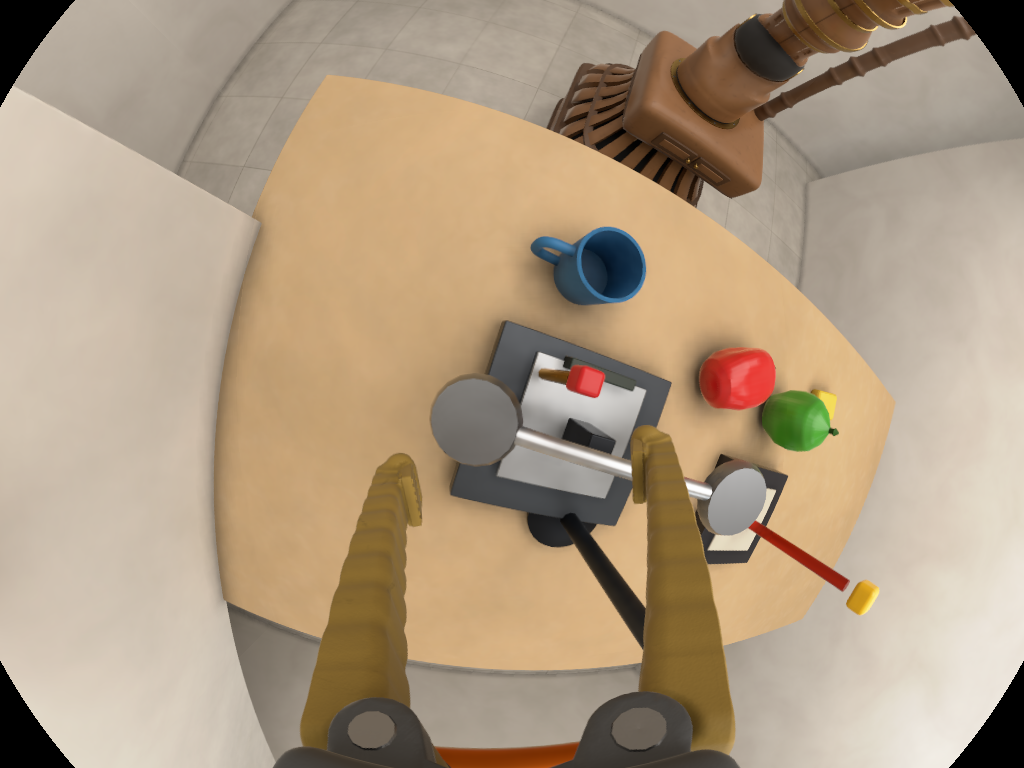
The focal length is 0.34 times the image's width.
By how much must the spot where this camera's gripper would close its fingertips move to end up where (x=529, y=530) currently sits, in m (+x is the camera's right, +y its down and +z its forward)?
(0.014, 0.125, 0.184)

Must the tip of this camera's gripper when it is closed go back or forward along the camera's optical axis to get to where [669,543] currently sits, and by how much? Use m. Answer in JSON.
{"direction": "back", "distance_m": 0.133}

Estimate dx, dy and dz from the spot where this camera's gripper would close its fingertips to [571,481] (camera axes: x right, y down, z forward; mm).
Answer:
(60, 54, 158)

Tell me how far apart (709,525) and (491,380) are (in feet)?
0.77

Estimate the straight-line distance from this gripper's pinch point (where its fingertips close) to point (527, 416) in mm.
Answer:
138

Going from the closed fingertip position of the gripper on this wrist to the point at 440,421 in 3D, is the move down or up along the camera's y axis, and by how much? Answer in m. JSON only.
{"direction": "up", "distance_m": 0.028}

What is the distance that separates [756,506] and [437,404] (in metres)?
0.31

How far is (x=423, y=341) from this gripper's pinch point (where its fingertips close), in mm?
200

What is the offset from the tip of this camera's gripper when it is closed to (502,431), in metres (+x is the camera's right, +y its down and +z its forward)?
(-0.015, -0.021, 0.040)

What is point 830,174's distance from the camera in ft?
4.54

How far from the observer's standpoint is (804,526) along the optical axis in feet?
1.89

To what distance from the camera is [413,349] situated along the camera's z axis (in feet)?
1.19

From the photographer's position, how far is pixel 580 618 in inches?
18.51

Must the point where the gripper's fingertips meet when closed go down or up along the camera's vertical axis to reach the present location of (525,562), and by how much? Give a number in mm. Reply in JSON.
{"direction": "down", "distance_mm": 184}

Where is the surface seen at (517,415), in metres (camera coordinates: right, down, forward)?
(0.004, 0.024, 0.266)

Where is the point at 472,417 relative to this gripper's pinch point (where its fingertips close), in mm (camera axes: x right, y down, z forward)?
(-38, -31, 40)

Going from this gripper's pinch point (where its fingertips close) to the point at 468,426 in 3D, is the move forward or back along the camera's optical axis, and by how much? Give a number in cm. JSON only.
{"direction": "forward", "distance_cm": 4.1}

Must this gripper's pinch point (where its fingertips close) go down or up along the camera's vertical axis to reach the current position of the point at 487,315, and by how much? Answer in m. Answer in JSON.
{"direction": "up", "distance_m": 0.131}

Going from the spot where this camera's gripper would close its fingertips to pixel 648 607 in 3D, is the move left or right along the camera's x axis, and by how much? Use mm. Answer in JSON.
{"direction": "right", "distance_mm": 28}
